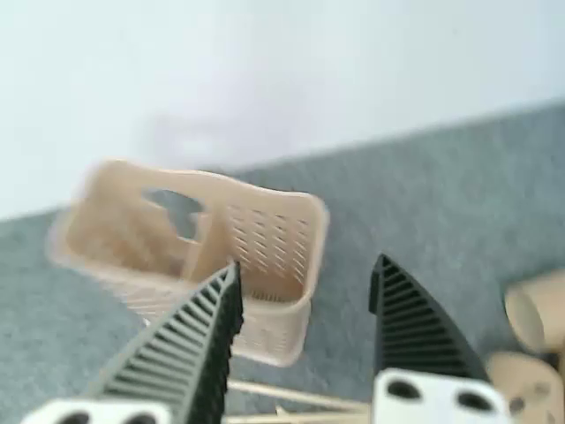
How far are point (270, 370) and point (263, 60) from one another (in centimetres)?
27.2

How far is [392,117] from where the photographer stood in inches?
18.16

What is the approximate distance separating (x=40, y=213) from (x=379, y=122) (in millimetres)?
387

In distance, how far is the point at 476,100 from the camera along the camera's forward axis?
47.6 centimetres

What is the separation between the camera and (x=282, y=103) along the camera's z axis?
1.325 feet

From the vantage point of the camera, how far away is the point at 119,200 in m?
0.306

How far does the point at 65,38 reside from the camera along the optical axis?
12.28 inches

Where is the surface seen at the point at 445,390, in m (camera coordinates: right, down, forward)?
(0.030, 0.033, 0.074)

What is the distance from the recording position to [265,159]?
467 mm

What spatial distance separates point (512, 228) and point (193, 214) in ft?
1.122

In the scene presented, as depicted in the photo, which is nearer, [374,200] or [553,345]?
[553,345]

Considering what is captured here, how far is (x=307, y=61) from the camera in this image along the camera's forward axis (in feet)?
1.208

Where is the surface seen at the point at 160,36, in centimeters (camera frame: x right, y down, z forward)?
(-9.9, -14.3, 32.5)

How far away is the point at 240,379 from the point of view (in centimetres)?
33.9

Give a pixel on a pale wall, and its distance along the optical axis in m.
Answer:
(282,63), 0.365 m

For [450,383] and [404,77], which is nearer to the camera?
[450,383]

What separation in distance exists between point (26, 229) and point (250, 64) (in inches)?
11.25
